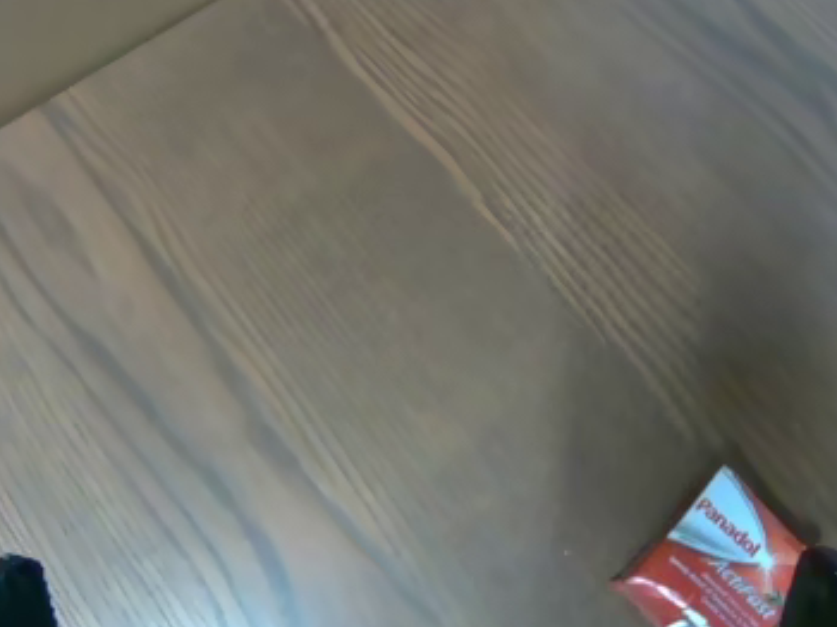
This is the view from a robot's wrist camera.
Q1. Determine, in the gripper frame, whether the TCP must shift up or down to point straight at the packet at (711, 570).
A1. It's down.

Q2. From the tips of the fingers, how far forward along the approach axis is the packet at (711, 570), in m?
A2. Roughly 0.231 m.

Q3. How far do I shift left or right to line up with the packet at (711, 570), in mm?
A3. Something like 161 mm to the right.

